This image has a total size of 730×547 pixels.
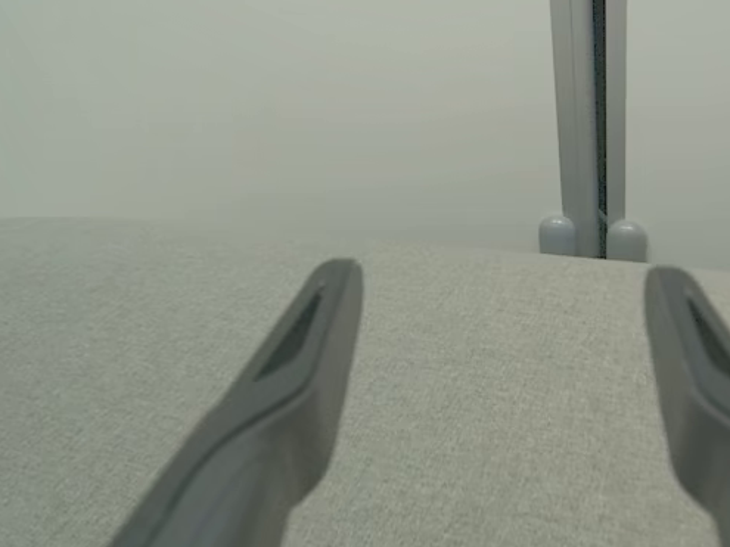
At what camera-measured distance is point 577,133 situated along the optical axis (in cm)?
64.6

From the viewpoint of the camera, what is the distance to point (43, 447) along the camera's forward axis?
1.143ft

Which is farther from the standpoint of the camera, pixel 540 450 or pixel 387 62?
pixel 387 62

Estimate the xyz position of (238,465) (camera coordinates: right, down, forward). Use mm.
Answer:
(-12, 19, 76)

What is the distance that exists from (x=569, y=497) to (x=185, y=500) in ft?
0.695

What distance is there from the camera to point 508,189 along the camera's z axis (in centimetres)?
71.2

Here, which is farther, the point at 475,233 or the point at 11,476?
the point at 475,233

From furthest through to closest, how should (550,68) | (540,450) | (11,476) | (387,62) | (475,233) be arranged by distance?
(475,233) → (387,62) → (550,68) → (11,476) → (540,450)

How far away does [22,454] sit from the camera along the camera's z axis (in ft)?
1.137

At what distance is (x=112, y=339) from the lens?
41.7 cm

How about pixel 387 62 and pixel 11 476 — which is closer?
pixel 11 476

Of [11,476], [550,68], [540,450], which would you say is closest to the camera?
[540,450]

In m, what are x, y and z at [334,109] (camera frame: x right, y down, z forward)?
(-0.031, -0.172, 0.759)

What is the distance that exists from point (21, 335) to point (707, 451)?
1.422ft

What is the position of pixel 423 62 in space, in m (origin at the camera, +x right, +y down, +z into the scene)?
(0.056, -0.203, 0.680)

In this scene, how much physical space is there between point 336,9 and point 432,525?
1.823 ft

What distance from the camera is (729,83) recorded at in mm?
549

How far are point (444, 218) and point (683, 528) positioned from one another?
55.5 cm

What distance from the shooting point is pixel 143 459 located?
327 mm

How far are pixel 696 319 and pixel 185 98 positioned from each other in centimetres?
82.0

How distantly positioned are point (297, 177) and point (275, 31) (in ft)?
0.537

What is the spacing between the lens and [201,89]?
82.7cm

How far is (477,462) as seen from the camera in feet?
0.916
